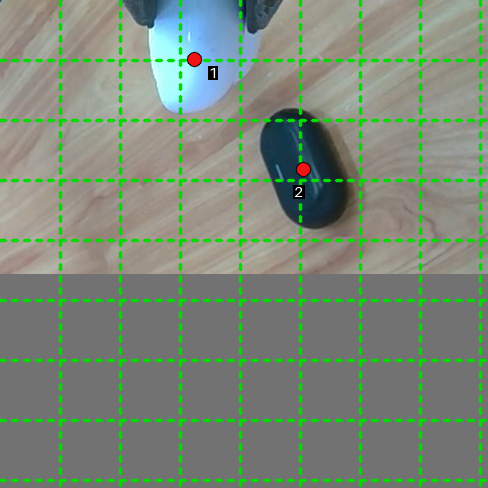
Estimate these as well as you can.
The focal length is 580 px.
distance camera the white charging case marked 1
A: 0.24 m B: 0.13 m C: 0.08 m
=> B: 0.13 m
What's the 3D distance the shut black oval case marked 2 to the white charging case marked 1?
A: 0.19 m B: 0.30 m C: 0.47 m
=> A: 0.19 m
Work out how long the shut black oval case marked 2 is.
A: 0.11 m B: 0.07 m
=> B: 0.07 m
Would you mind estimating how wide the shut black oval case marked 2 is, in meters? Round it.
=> 0.04 m
